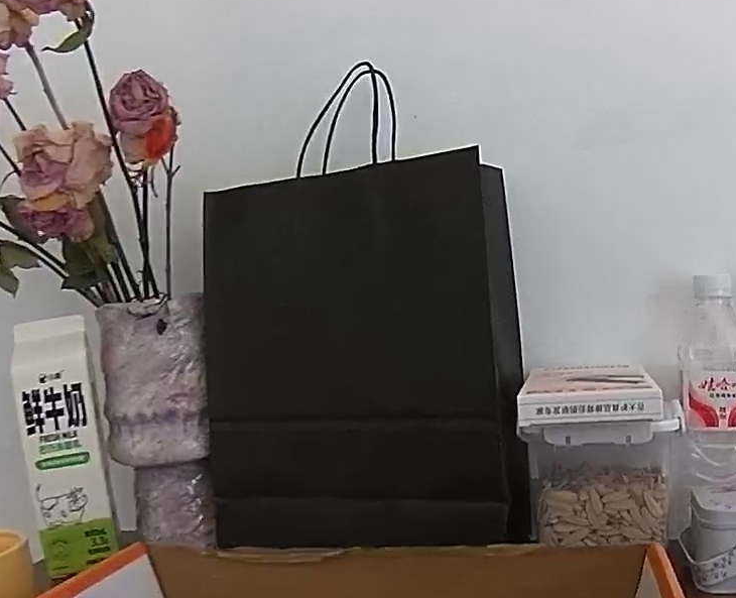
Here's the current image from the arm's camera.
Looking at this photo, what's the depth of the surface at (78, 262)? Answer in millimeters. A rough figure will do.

665 mm

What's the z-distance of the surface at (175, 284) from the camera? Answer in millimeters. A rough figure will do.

759 mm

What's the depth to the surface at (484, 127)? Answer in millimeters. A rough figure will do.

661 mm

